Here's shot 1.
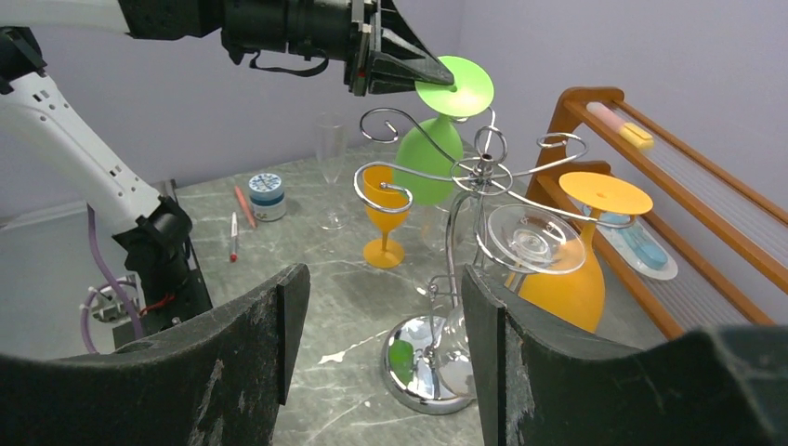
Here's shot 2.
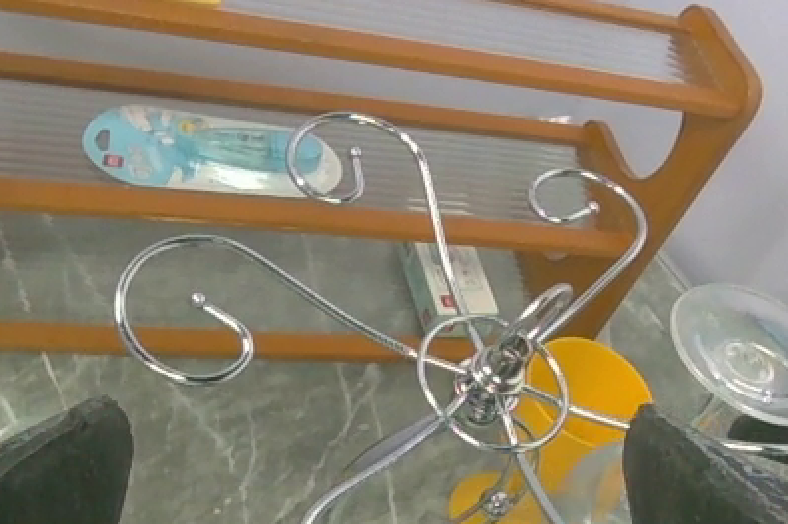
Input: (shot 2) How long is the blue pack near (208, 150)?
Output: About 172 millimeters, I think.
